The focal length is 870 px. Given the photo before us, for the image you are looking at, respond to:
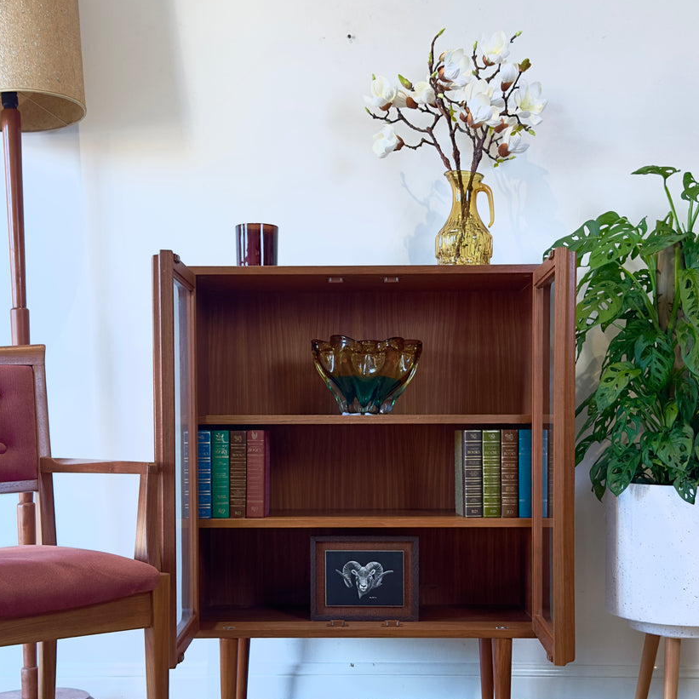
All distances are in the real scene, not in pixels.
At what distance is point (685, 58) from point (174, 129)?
139 cm

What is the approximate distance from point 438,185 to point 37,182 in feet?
3.55

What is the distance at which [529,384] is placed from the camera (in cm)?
211

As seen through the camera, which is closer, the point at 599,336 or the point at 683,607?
the point at 683,607

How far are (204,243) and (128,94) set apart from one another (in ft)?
1.49

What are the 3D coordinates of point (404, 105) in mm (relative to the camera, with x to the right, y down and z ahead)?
(136, -600, 2165)

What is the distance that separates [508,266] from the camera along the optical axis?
197 cm

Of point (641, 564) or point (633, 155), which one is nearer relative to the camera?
point (641, 564)

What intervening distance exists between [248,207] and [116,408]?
0.64 metres

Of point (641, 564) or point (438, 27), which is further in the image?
point (438, 27)

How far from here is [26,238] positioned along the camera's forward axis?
236cm

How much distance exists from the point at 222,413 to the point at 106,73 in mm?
974

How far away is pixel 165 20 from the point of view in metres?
2.38

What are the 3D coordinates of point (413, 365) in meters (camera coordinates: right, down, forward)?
(0.15, 0.04, 2.09)

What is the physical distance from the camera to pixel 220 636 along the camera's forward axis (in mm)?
1952

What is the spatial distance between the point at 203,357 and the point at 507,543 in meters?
0.92

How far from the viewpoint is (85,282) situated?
2352 millimetres

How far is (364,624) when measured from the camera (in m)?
2.00

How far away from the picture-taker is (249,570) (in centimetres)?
225

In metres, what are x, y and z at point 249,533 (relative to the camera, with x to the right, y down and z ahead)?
(-0.26, 0.48, 2.25)

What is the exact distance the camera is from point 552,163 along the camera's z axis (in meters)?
2.36
